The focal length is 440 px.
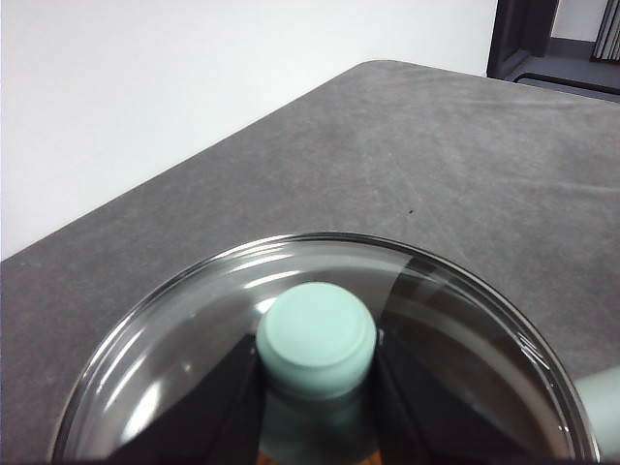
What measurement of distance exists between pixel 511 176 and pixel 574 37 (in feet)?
9.708

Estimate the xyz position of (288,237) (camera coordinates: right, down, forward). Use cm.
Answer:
(-1.3, 0.2, 19.4)

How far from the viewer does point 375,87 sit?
0.695m

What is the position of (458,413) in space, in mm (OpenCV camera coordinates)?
(25, 31, 77)

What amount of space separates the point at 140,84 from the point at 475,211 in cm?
37.9

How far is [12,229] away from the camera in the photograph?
1.412 feet

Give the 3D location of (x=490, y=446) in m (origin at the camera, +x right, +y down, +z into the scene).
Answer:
(0.027, 0.033, 0.068)

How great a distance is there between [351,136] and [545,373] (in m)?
0.465

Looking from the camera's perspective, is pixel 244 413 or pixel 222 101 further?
pixel 222 101

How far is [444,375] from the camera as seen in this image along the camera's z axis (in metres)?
0.163

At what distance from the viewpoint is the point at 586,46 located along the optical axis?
2.765 meters

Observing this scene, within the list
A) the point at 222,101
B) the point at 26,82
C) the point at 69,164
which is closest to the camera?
the point at 26,82

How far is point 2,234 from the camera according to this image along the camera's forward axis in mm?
425

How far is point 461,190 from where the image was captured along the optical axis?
1.553 ft

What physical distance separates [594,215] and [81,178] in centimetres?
52.0

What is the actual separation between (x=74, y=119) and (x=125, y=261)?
15.3 centimetres

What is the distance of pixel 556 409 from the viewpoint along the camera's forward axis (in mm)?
142

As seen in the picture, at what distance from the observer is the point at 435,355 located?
0.551ft

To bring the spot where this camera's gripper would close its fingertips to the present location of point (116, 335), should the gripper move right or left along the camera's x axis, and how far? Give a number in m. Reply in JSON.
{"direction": "left", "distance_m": 0.073}

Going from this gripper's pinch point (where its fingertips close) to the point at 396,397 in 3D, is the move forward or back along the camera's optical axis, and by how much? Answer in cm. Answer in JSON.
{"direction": "back", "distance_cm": 4.0}

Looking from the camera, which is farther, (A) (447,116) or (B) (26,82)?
(A) (447,116)

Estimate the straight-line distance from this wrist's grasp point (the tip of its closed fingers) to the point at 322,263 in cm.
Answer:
7.0

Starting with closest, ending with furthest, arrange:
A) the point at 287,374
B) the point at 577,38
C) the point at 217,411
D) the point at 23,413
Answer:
the point at 217,411 → the point at 287,374 → the point at 23,413 → the point at 577,38

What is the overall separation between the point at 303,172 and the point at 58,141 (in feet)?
0.831

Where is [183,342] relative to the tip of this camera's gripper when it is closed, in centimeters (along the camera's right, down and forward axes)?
(-5.2, 1.2, 4.4)

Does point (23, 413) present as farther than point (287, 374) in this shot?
Yes

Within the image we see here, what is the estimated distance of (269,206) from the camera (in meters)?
0.472
